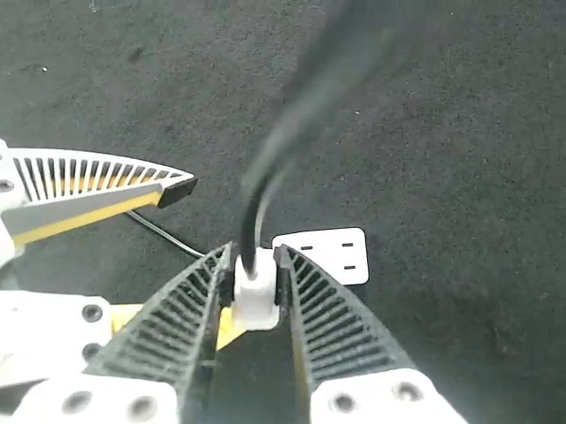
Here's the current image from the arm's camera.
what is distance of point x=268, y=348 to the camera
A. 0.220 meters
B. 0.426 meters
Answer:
A
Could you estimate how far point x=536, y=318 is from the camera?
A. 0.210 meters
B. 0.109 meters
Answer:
A
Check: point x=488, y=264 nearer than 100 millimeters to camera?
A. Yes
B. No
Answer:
B
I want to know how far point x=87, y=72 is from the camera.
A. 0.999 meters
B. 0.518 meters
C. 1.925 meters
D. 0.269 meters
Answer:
D
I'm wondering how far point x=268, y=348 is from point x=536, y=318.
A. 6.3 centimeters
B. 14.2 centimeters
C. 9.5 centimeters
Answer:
B
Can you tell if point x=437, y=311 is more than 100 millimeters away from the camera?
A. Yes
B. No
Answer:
A
